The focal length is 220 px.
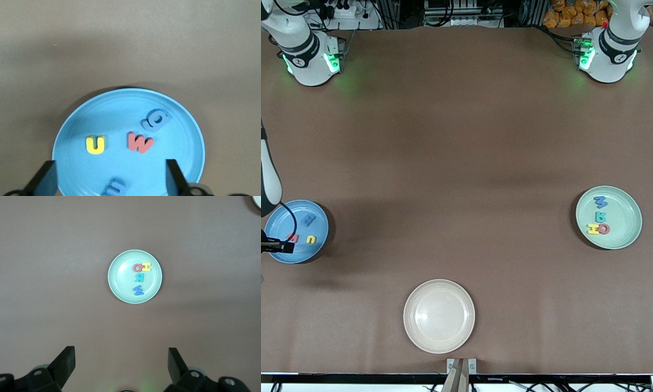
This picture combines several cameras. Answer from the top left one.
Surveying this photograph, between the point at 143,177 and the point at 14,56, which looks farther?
the point at 143,177

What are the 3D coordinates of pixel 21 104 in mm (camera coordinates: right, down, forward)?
(-141, 7, 275)

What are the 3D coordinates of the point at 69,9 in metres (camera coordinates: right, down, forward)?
(-0.072, -0.105, 0.249)

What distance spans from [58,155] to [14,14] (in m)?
0.18

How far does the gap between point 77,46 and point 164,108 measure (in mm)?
135

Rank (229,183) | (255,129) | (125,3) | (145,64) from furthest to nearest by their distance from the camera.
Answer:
(229,183) → (255,129) → (145,64) → (125,3)

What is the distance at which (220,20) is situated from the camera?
0.870 feet

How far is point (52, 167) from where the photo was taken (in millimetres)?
144

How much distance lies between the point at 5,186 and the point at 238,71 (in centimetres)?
35.7

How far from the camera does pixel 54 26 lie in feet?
0.83

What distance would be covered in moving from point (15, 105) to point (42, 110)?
35 mm

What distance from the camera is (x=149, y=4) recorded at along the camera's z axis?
254 millimetres

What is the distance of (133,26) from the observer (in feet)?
0.85

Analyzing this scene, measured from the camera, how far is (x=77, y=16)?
251 mm

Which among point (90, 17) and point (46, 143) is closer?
point (90, 17)

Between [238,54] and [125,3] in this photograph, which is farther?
[238,54]

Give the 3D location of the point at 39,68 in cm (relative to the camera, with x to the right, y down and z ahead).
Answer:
(-11.4, -3.7, 26.5)

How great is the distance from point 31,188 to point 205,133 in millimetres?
246

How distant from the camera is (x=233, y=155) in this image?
1.044 feet

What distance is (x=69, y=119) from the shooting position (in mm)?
258

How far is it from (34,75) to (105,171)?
0.16m

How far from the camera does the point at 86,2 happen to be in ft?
0.81

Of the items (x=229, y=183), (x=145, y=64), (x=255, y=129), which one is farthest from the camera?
(x=229, y=183)
